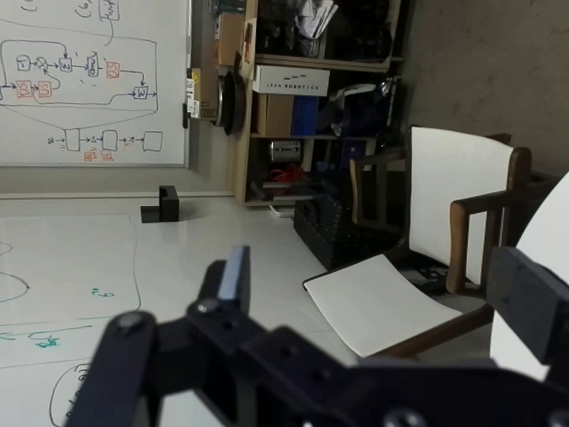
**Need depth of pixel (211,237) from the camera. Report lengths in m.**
around 2.03m

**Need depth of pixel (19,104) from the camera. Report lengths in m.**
around 2.18m

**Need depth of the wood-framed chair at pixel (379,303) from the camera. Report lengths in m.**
around 1.37m

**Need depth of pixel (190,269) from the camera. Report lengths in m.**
around 1.70m

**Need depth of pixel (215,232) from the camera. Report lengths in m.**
around 2.08m

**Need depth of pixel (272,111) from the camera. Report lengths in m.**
around 2.29m

